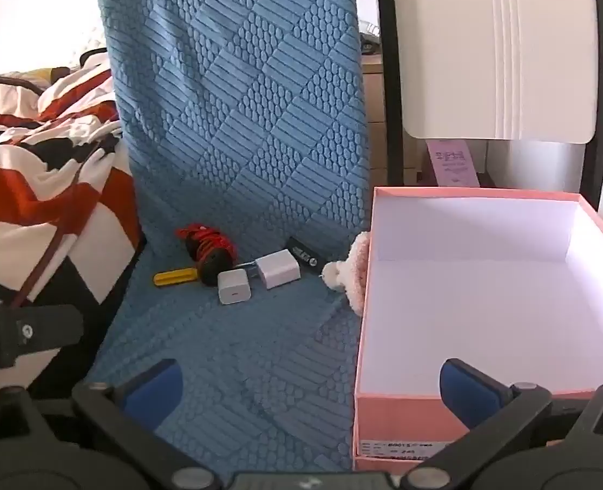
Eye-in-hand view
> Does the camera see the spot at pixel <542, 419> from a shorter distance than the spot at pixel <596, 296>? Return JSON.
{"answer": true}
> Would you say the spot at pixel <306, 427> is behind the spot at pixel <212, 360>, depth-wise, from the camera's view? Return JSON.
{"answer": false}
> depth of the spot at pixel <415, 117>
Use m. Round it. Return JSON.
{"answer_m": 0.46}
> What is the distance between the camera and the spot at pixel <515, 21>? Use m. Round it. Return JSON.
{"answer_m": 0.37}
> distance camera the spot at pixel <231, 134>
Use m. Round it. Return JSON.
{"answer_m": 0.50}
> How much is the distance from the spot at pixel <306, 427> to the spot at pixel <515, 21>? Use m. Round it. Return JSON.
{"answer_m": 0.52}
